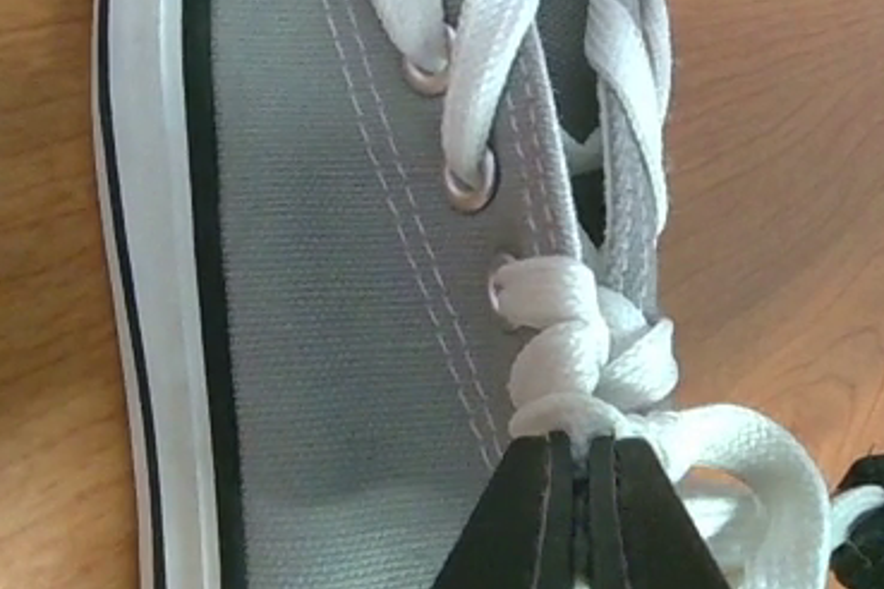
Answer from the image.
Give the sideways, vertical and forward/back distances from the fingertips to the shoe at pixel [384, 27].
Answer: Looks like 2.8cm to the left, 3.2cm up and 5.7cm forward.
